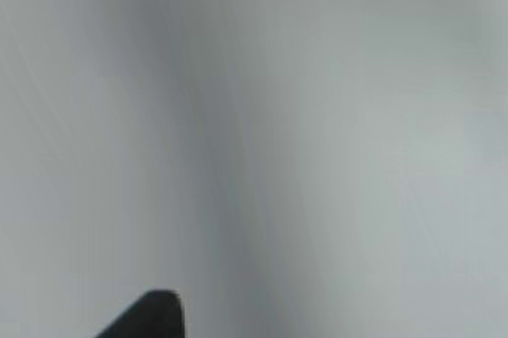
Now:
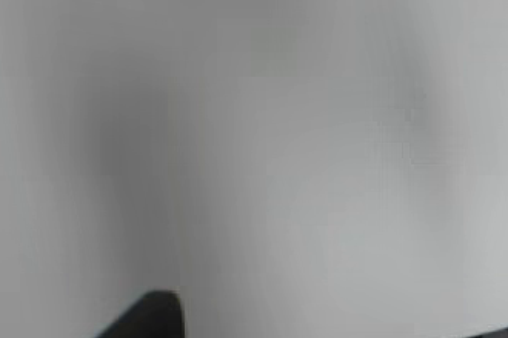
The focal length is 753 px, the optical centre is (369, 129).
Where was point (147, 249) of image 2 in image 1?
out of view
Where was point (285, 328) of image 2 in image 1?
out of view
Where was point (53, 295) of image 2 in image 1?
out of view
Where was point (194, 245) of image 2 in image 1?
out of view
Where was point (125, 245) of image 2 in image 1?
out of view
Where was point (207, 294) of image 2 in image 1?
out of view
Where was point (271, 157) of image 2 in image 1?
out of view
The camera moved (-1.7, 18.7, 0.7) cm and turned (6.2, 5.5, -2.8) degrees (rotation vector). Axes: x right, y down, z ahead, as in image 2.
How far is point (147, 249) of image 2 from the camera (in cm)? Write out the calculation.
In image 1: out of view, so can't triangulate
Depth ≈ 28.6 cm
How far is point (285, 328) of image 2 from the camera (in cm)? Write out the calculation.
In image 1: out of view, so can't triangulate
Depth ≈ 28.3 cm
